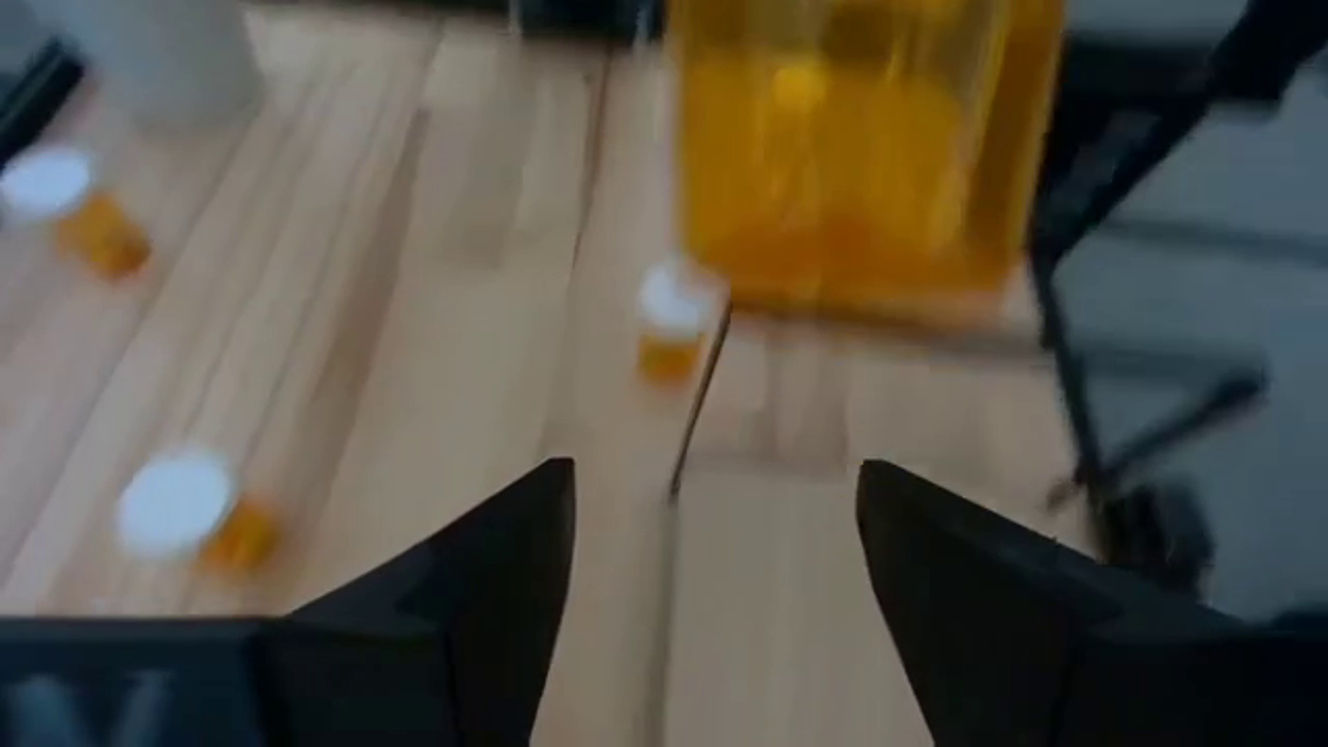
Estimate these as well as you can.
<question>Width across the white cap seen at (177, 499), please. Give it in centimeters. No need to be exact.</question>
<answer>5 cm</answer>
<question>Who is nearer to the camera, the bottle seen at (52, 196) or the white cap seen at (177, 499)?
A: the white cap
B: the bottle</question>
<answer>A</answer>
